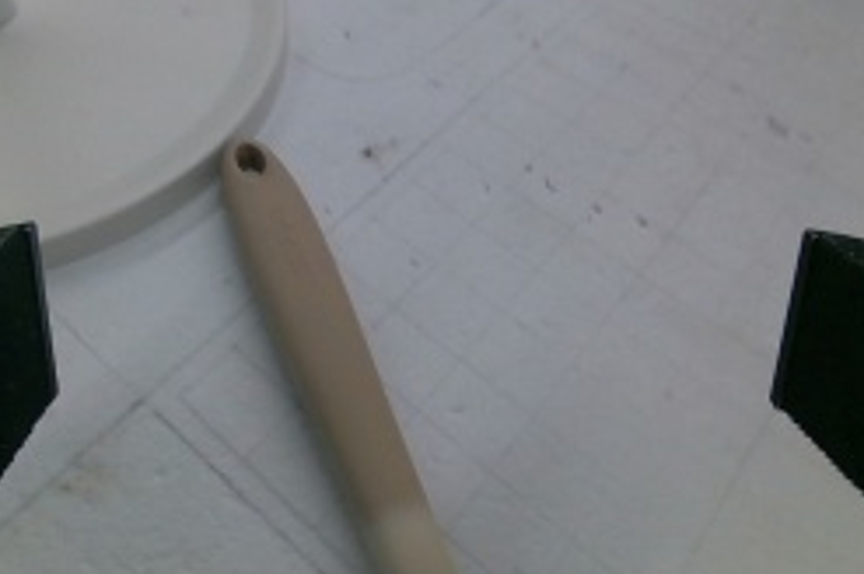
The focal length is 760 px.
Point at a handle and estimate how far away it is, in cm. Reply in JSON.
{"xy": [288, 253], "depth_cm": 20.8}
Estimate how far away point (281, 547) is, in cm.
17.5
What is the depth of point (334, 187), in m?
0.24
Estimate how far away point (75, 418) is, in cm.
19.1
